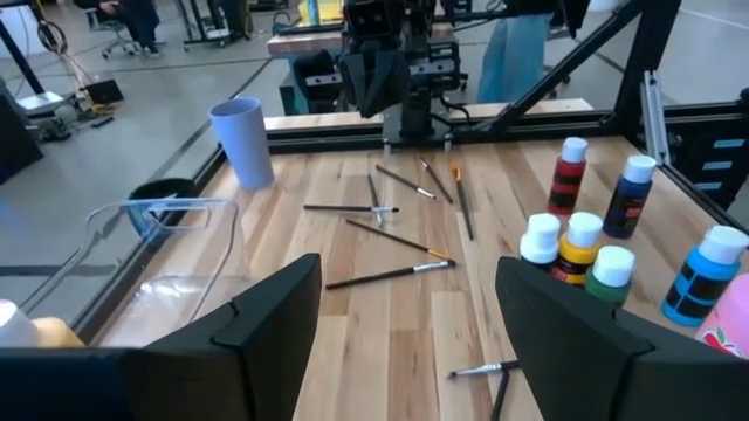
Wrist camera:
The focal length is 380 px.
Plotting raw top-origin pixel (x, y) centers on a standard y-up chart, which point sits nearer the chart's top, the yellow-orange bottle located at [578, 241] or the pink bottle located at [723, 329]?
A. the yellow-orange bottle
B. the pink bottle
B
Is the strip of image to the left of the yellow-orange bottle located at [578, 241] wider than the strip to its right?
A. yes
B. no
A
Swiping the pink bottle located at [723, 329] toward the gripper: left or right, from the camera's view?
A. right
B. left
B
Suppose the frame gets spun around a half turn. Would the yellow-orange bottle located at [578, 241] then be to the right or left of the pink bottle located at [723, 329]?
A. right
B. left
A
Would the lens need a shorter focus distance for the paint bottle located at [636, 179] than for the pink bottle located at [723, 329]?
A. yes
B. no
B
A scan reads the image's pixels row by row starting from the bottom. Which does it reach first, the pink bottle located at [723, 329] or the paint bottle located at [636, 179]?
A. the pink bottle
B. the paint bottle
A
